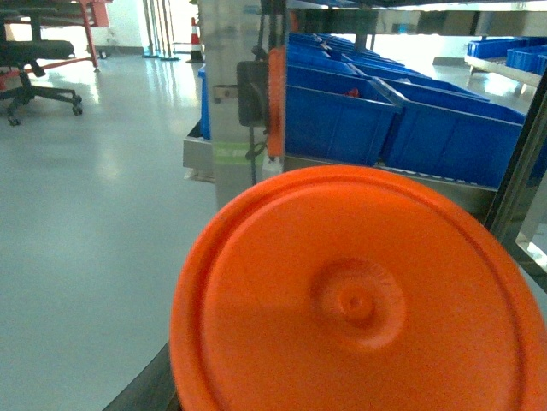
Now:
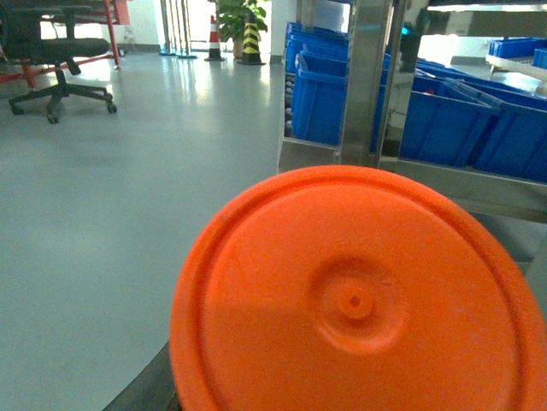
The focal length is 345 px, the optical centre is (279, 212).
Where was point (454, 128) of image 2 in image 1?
[358, 126]
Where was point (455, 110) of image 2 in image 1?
[357, 109]
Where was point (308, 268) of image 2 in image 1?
moved
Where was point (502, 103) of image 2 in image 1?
[404, 101]
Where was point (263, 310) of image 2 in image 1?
moved
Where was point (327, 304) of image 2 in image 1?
moved
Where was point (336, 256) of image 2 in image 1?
moved
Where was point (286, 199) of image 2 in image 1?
moved
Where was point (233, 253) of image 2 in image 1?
moved
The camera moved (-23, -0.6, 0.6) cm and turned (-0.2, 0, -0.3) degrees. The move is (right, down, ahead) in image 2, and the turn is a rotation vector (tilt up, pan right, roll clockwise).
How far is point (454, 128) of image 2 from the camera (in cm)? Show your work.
In image 1: (358, 126)
Lens distortion: small
With the camera's turn undone = (358, 126) rotated by (0.2, 0, 0.3) degrees = (359, 125)
Shift in x = 359 - 454 = -95 px
Pixels from centre = 359 - 279 = 80 px
Depth = (focal length · move right - pixels from centre · move ahead) / shift = (345 · (-23) - 80 · 0.6) / (-95) = (-7935 - 48) / (-95) = -7983 / (-95) = 84.0 cm
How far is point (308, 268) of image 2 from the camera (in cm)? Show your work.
In image 1: it moved, so can't triangulate
Estimated depth ≈ 7.4 cm
